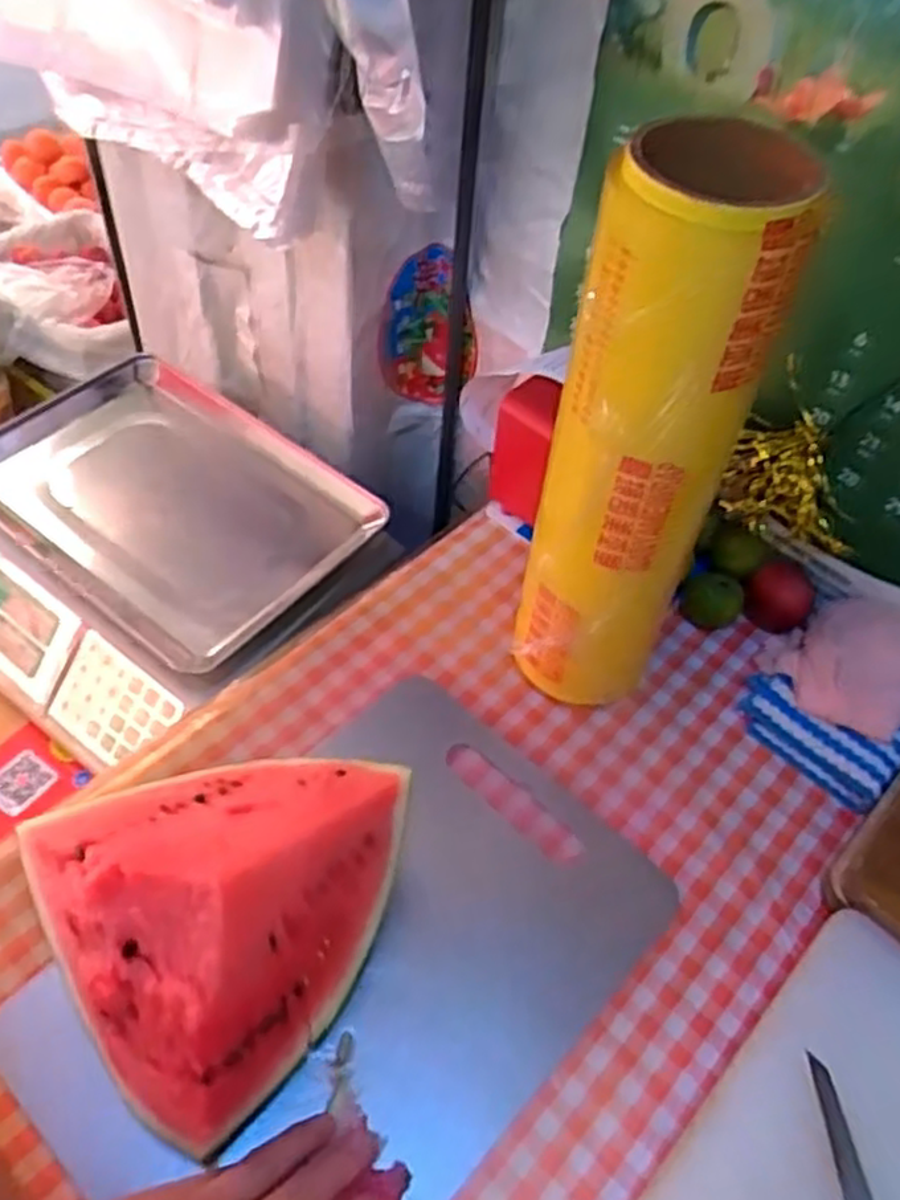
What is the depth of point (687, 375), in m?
0.476
